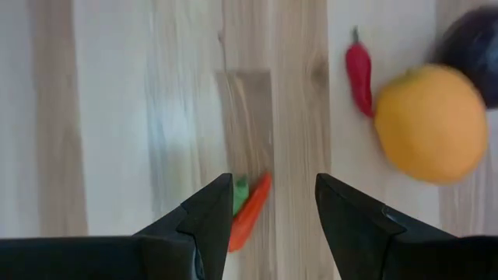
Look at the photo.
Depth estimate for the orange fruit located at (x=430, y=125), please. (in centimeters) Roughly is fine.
15 centimeters
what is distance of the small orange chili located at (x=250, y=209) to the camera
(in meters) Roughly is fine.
0.17 meters
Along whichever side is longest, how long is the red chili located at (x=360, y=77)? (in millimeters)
64 millimeters
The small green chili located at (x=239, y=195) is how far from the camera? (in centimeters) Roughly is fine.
17 centimeters
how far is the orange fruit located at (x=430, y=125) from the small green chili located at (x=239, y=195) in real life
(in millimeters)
123 millimeters
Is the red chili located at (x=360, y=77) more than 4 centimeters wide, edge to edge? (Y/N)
N
